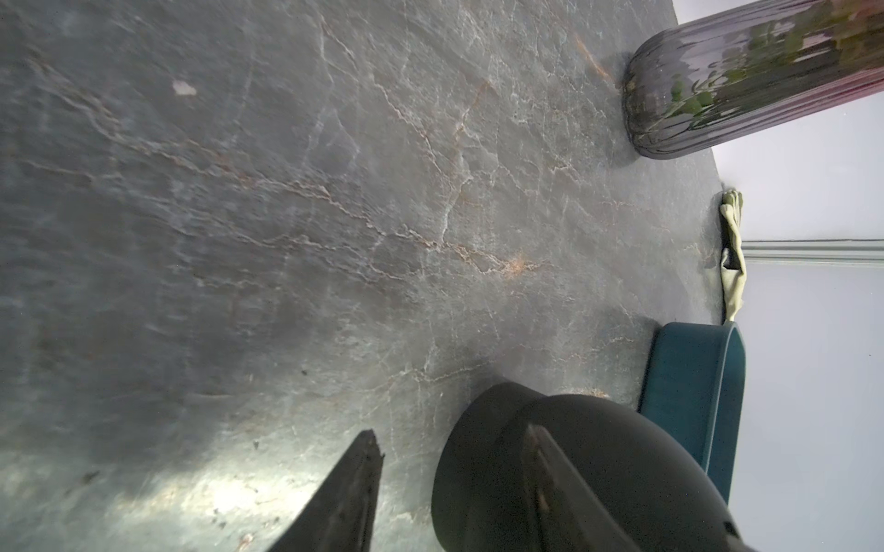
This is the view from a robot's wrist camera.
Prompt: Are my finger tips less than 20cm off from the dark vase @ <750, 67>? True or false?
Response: False

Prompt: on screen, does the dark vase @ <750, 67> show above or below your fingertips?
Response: Above

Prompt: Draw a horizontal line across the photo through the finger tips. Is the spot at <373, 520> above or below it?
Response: Below

